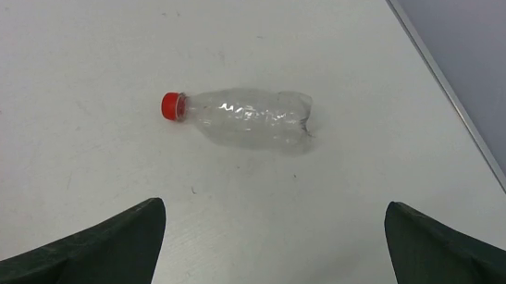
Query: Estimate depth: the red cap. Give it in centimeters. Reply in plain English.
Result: The estimated depth of the red cap from the camera is 38.3 centimetres.
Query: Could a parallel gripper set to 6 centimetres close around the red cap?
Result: yes
